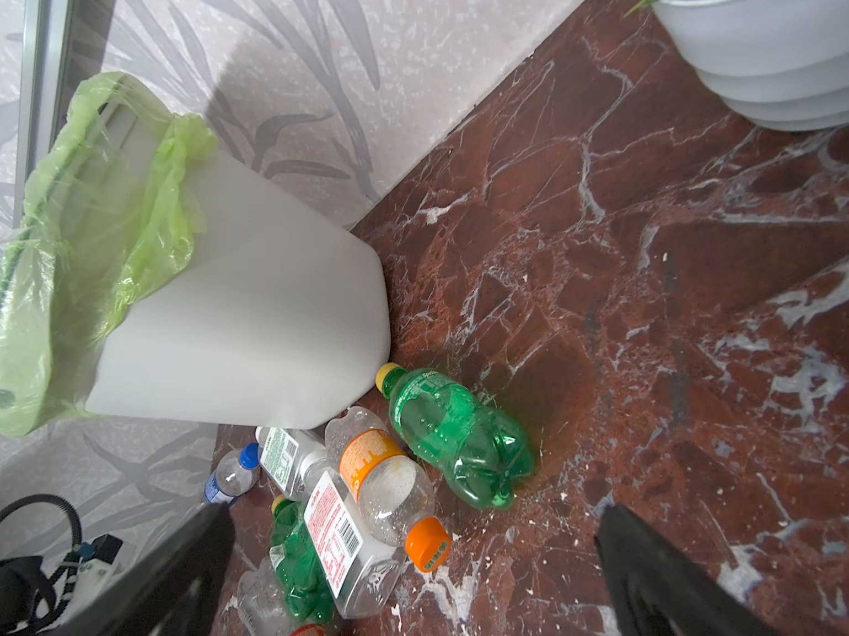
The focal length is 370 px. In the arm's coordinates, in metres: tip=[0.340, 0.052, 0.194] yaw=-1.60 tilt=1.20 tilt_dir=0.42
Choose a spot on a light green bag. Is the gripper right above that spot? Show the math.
Light green bag: at (102, 242)
Where the gripper would land: (660, 528)
Error right in the picture ~ -0.184 m
Error up in the picture ~ 0.150 m
Picture right, in the arm's axes = (cos(yaw), sin(yaw)) = (cos(-1.60), sin(-1.60)) = (-0.029, -1.000)
Picture up, in the arm's axes = (-sin(yaw), cos(yaw)) = (1.000, -0.029)
Move = error right * picture right + error up * picture up = -0.184 * (-0.029, -1.000) + 0.150 * (1.000, -0.029) = (0.155, 0.180) m
Target = tip + move = (0.340, 0.052) + (0.155, 0.180) = (0.495, 0.232) m
Distance to move = sqrt(0.155**2 + 0.180**2) = 0.238 m
Lined up (within 0.02 m)? 0.238 >= 0.02, so no
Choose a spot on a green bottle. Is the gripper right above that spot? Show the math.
Green bottle: at (293, 556)
Where the gripper would land: (660, 528)
Error right in the picture ~ -0.331 m
Error up in the picture ~ -0.016 m
Picture right, in the arm's axes = (cos(yaw), sin(yaw)) = (cos(-1.60), sin(-1.60)) = (-0.029, -1.000)
Picture up, in the arm's axes = (-sin(yaw), cos(yaw)) = (1.000, -0.029)
Move = error right * picture right + error up * picture up = -0.331 * (-0.029, -1.000) + (-0.016) * (1.000, -0.029) = (-0.006, 0.331) m
Target = tip + move = (0.340, 0.052) + (-0.006, 0.331) = (0.334, 0.383) m
Distance to move = sqrt((-0.006)**2 + 0.331**2) = 0.331 m
Lined up (within 0.02 m)? 0.331 >= 0.02, so no
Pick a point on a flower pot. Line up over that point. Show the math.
Flower pot: at (811, 49)
Where the gripper would land: (660, 528)
Error right in the picture ~ 0.131 m
Error up in the picture ~ 0.156 m
Picture right, in the arm's axes = (cos(yaw), sin(yaw)) = (cos(-1.60), sin(-1.60)) = (-0.029, -1.000)
Picture up, in the arm's axes = (-sin(yaw), cos(yaw)) = (1.000, -0.029)
Move = error right * picture right + error up * picture up = 0.131 * (-0.029, -1.000) + 0.156 * (1.000, -0.029) = (0.152, -0.136) m
Target = tip + move = (0.340, 0.052) + (0.152, -0.136) = (0.492, -0.084) m
Distance to move = sqrt(0.152**2 + (-0.136)**2) = 0.204 m
Lined up to begin with (within 0.02 m)? 0.204 >= 0.02, so no
